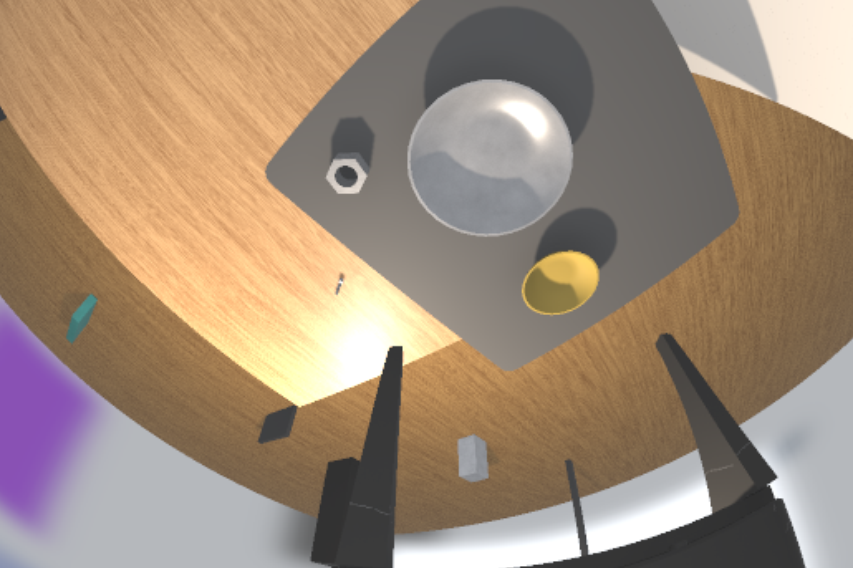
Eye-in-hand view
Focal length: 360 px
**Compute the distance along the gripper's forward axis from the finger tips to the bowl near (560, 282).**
Roughly 10.8 inches.

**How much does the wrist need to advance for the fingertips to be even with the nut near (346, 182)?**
Still 10.7 inches.

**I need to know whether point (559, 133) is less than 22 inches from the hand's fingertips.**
Yes

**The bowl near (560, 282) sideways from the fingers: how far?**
Around 5.4 inches right.

